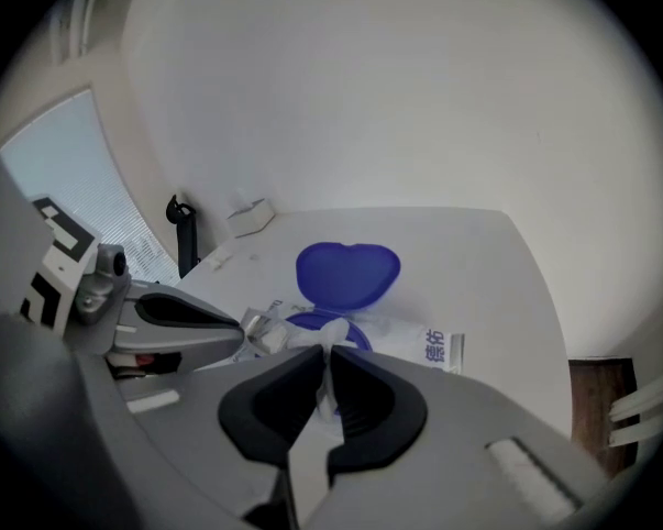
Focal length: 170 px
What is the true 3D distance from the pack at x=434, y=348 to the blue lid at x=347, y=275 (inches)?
Estimated: 4.0 inches.
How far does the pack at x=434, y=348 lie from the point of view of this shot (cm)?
Maybe 11.4 centimetres.
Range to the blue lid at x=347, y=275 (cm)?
Roughly 16.6 centimetres.
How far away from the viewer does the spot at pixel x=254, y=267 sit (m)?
I'd estimate 0.330 metres.
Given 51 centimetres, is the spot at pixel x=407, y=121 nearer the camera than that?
Yes
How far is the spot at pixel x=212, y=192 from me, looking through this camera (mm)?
Estimated at 647 millimetres.
